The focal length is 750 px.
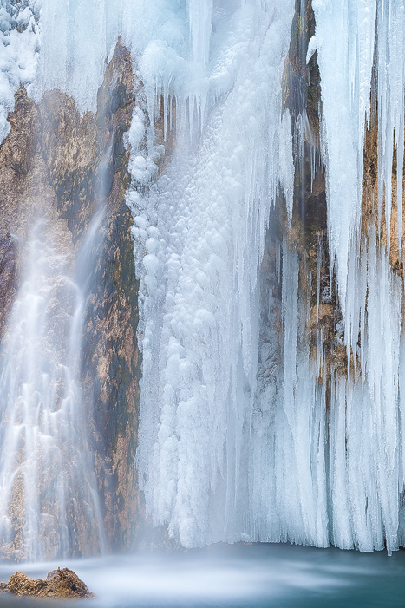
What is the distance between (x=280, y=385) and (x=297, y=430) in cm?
77

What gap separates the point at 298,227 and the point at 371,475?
311 cm

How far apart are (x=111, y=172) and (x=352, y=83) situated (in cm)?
332

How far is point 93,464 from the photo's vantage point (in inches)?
348

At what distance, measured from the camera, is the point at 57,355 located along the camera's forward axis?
9.36 meters

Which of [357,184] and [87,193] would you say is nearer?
[357,184]

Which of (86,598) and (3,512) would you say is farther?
(3,512)

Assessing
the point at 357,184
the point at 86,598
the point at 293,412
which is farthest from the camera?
the point at 293,412

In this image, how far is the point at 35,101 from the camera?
1056 cm

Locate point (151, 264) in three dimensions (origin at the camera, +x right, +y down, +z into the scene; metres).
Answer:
(-0.62, -0.48, 9.09)

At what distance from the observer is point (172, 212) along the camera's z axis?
9423 mm

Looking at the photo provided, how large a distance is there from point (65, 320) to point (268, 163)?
10.6 ft

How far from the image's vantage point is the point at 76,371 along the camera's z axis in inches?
365

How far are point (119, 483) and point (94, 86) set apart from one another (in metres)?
5.37

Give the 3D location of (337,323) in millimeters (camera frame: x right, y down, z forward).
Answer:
(1695, 239, 9425)

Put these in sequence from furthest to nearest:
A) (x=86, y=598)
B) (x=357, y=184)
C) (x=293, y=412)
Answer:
(x=293, y=412)
(x=357, y=184)
(x=86, y=598)

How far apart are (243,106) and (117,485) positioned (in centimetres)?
480

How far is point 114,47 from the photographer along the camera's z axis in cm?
1007

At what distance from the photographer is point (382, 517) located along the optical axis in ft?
29.1

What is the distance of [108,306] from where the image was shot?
30.1 feet

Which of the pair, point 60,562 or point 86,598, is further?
point 60,562

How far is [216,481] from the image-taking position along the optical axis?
9.17 meters

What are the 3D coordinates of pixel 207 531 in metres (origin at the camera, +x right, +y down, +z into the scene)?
(0.06, 2.75, 9.10)
